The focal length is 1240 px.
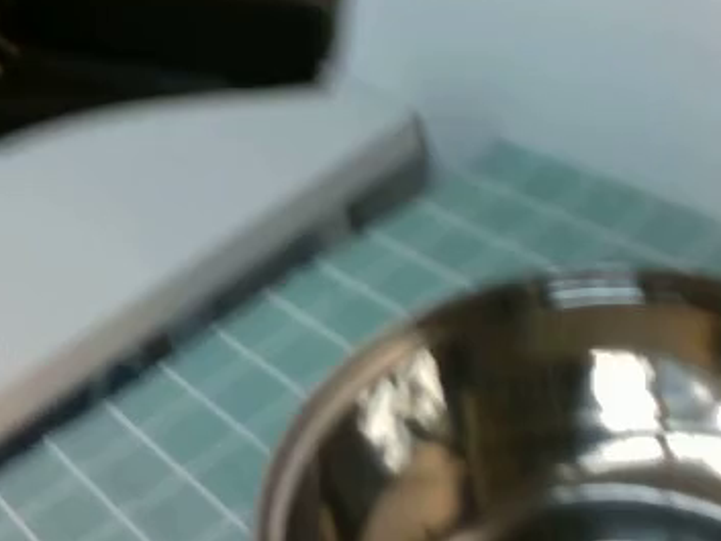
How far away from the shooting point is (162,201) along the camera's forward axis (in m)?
0.88

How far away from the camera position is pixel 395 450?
516mm

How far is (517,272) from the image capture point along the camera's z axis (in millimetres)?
700

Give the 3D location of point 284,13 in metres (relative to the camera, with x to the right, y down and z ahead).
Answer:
(-0.014, -0.046, 0.223)

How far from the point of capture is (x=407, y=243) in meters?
0.74

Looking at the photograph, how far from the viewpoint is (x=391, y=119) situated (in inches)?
35.44

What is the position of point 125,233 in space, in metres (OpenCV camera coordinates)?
(-0.164, -0.026, 0.859)

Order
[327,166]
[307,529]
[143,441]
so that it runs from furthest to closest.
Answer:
1. [327,166]
2. [143,441]
3. [307,529]

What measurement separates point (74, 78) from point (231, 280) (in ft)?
2.03

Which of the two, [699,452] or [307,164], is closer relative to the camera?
[699,452]

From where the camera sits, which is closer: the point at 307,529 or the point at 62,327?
the point at 307,529

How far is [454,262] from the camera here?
718 millimetres

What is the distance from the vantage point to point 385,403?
1.660 feet

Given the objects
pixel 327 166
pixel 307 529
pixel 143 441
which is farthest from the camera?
pixel 327 166

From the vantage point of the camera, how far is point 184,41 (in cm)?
22.9

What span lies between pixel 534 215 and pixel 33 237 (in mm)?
369

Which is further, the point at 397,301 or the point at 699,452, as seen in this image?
the point at 397,301

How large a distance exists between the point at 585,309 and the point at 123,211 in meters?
0.45

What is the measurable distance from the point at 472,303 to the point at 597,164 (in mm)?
291

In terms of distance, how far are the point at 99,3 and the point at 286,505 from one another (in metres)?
0.26

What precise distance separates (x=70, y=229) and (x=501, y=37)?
0.33 metres

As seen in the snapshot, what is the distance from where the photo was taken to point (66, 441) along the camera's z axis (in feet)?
2.25

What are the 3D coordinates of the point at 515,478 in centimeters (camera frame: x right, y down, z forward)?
(6.8, 9.2, 54.7)
